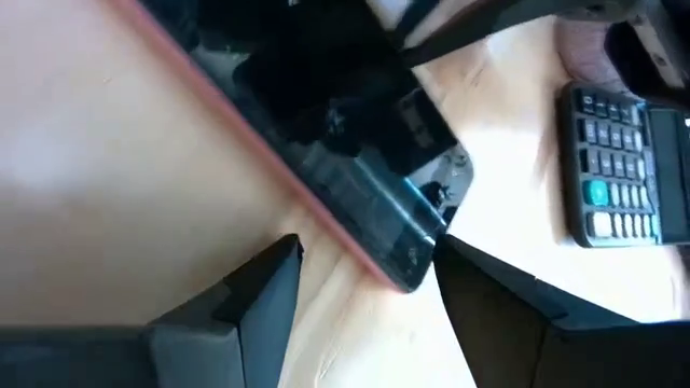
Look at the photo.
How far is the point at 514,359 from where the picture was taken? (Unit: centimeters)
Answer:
6.7 centimeters
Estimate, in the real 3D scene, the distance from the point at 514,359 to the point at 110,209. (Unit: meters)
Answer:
0.090 meters
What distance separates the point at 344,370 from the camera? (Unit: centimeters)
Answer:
11.2 centimeters
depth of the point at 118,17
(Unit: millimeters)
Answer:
83 millimeters
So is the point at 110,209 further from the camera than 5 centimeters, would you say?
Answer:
Yes
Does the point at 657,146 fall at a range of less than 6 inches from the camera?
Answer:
No
